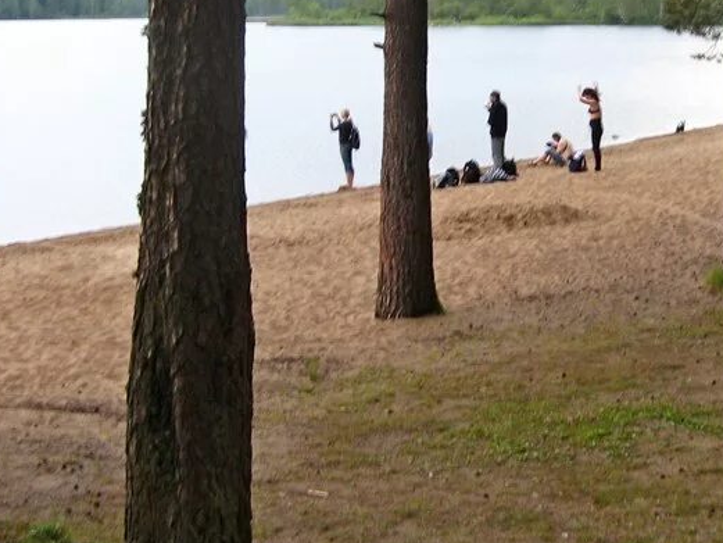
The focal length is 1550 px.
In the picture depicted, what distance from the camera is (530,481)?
7260 millimetres

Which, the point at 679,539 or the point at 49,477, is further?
the point at 49,477

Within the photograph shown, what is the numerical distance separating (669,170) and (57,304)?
11.3m

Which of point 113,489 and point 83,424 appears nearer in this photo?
point 113,489

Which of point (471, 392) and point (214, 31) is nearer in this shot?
point (214, 31)

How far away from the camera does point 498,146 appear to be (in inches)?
1010

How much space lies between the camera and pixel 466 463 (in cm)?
774

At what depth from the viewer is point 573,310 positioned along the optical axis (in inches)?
493

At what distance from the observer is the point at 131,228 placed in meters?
23.7

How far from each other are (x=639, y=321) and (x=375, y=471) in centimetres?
446

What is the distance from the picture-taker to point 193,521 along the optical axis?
488cm

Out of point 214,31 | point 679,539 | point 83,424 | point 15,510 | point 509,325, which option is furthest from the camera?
point 509,325

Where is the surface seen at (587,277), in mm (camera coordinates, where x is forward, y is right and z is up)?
(14164, 2082, -52)

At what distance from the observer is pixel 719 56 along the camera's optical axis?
1339cm

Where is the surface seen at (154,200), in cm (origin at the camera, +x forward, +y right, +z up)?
(483, -64, 22)

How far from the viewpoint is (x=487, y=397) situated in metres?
9.33

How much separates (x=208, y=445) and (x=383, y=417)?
4.22 meters

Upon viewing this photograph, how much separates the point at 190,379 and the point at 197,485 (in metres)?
0.33

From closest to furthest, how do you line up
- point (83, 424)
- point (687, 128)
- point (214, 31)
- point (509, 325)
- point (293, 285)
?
point (214, 31)
point (83, 424)
point (509, 325)
point (293, 285)
point (687, 128)

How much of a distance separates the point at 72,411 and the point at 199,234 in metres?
5.26

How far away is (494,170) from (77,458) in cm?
1718

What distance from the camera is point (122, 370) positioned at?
37.5 feet

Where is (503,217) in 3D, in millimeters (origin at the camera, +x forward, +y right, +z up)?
(18319, 1683, 643)
